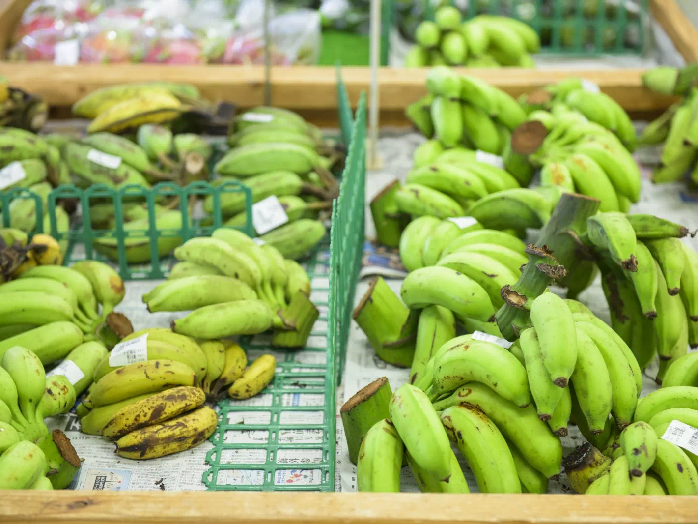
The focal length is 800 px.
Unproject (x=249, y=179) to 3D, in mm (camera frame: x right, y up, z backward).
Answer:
(-290, 242, -2342)

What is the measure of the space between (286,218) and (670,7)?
6.86 ft

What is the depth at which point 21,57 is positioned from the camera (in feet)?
10.3

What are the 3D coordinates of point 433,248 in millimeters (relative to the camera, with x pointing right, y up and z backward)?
(205, 31, -1921)

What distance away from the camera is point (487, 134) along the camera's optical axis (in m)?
2.51

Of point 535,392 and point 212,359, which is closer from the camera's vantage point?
point 535,392

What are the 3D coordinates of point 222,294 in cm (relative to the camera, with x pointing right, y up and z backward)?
(-29, -7, -182)

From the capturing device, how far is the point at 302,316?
1.88 metres

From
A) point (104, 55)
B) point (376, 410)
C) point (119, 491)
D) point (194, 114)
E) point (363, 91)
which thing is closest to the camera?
point (119, 491)

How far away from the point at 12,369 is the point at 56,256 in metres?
0.55

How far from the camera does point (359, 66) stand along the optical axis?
11.7 feet

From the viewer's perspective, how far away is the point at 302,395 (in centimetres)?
177

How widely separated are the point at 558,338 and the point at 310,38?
2.30 metres

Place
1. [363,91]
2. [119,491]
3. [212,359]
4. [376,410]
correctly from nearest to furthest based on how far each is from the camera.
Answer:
[119,491], [376,410], [212,359], [363,91]

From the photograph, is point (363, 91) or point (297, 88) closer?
point (363, 91)

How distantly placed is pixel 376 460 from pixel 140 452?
0.50 meters

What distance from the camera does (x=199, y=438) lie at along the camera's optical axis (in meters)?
1.59

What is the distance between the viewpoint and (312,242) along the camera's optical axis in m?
2.20

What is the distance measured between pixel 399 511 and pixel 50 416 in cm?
85

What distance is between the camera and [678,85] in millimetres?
2683

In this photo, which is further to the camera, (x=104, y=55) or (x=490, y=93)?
(x=104, y=55)

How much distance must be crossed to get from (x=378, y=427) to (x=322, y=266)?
0.94 m

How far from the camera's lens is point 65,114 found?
2.88 metres
